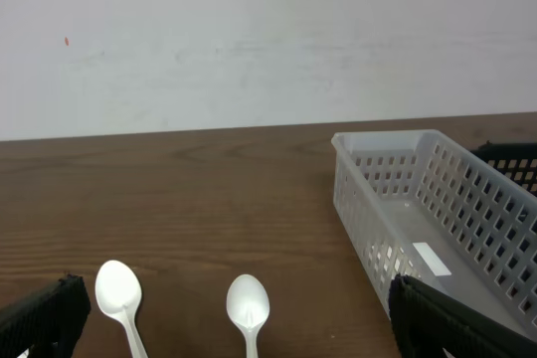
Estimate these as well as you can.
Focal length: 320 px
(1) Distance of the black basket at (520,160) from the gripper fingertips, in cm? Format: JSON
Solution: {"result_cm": 41.2}
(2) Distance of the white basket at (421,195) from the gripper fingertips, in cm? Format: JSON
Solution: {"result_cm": 37.6}
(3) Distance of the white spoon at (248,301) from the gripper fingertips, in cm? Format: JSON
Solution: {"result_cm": 20.2}
